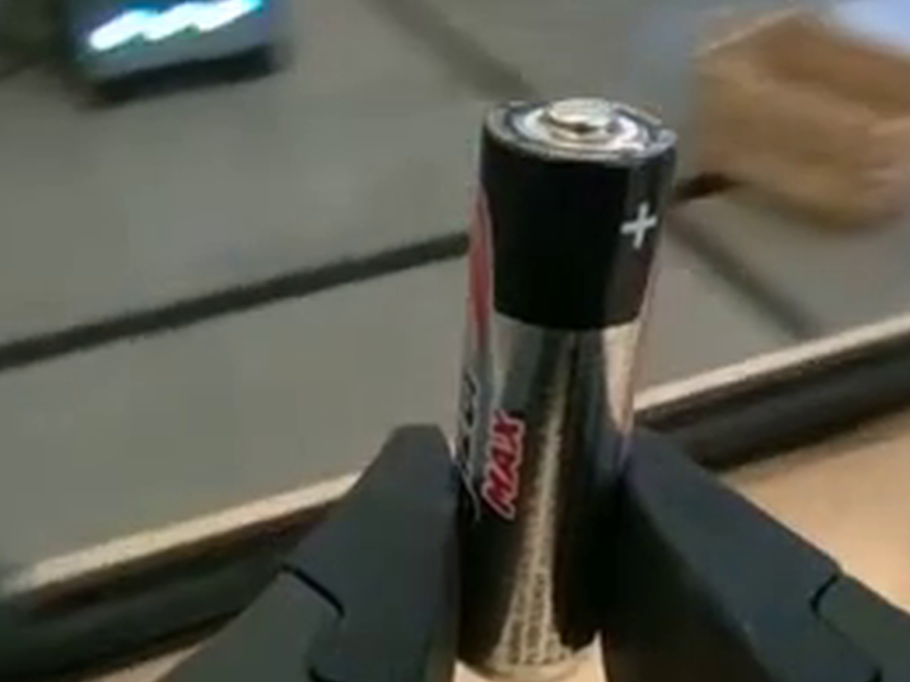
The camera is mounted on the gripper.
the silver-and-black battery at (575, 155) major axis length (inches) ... 1.9
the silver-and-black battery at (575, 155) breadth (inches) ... 0.5
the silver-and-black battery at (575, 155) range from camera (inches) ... 3.1
